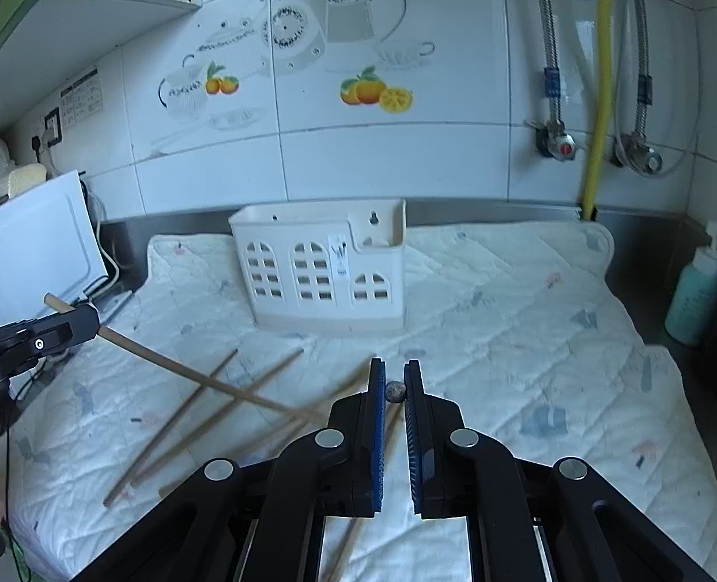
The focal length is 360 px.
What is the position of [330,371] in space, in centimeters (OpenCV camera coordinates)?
(-2.9, 8.3, 36.0)

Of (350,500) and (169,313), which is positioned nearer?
(350,500)

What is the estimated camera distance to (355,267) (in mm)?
369

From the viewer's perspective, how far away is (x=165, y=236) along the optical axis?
57.7 cm

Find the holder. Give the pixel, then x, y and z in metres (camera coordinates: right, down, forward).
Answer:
(322,270), at (-0.038, -0.022, 0.376)

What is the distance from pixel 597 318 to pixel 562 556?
0.418 meters

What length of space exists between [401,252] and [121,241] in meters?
0.635

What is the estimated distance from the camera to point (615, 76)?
1.012 feet

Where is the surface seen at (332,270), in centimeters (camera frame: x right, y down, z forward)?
(-2.7, -2.1, 37.4)

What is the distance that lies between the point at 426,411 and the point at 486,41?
46.8cm

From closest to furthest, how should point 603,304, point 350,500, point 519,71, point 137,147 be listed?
point 350,500 < point 519,71 < point 603,304 < point 137,147

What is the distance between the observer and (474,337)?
0.384 metres

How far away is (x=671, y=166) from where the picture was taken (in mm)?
355

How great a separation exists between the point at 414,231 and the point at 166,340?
372 millimetres

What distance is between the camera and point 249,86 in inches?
17.77

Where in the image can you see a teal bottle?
(694,293)

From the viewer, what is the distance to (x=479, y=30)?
350 millimetres

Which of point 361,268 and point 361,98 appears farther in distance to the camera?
point 361,98

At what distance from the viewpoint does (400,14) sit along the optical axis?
36.1 cm
